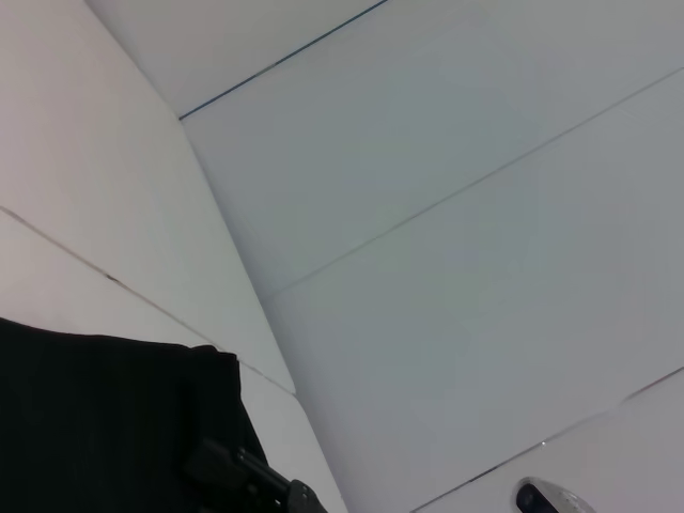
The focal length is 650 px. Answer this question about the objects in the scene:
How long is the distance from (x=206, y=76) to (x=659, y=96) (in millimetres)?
690

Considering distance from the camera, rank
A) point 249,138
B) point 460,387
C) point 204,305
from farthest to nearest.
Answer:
point 249,138
point 460,387
point 204,305

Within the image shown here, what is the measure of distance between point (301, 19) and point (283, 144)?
208 mm

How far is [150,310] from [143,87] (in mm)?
565

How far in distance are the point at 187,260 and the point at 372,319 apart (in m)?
0.305

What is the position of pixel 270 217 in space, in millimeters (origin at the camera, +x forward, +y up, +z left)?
(1022, 68, 100)

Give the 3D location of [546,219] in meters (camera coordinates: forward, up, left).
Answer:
(0.904, 0.057, -0.293)

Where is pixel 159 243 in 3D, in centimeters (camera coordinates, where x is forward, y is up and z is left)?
(66.5, 1.8, 17.8)

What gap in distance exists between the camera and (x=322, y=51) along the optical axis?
110.3 cm

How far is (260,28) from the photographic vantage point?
1.056m

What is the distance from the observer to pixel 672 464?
764mm

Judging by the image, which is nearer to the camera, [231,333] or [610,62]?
[231,333]

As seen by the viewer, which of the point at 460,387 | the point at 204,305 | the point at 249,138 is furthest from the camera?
the point at 249,138

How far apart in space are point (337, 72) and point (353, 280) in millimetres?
367

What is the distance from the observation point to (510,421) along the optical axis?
0.828 metres

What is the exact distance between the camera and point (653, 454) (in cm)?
77.3

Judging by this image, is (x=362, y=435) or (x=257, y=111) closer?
(x=362, y=435)

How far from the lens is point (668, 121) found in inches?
35.62

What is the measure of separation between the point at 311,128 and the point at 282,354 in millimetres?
370

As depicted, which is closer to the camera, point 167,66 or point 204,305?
point 204,305

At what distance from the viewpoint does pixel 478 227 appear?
927 mm

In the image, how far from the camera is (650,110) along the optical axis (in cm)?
91.7

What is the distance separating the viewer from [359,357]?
909 millimetres
